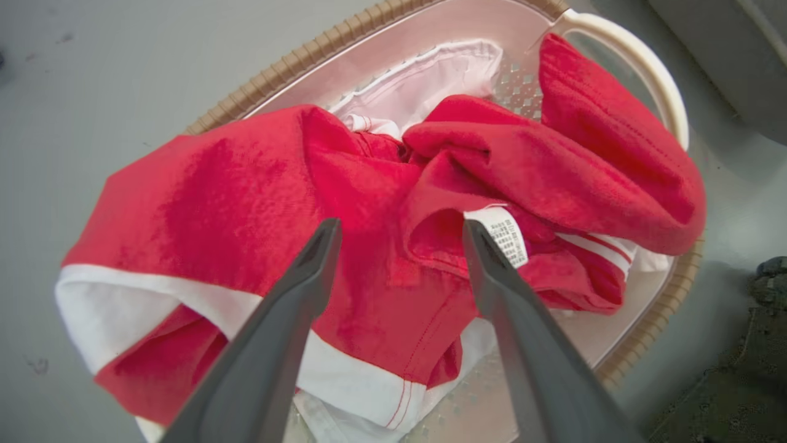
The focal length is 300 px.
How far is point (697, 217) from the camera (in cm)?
12.7
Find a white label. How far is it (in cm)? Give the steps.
Position in the image: (507, 232)
Edge pixels: (480, 209), (527, 256)
Size in pixels = √((527 - 480)² + (256 - 209)²) = 66 px
True size ≈ 3.2 cm
Distance = focal length × true size / size in pixels = 300 × 3.2 / 66 = 14.5 cm
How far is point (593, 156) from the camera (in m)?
0.14
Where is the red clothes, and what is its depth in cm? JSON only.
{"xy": [246, 196], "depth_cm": 13.1}
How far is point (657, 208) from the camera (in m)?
0.13
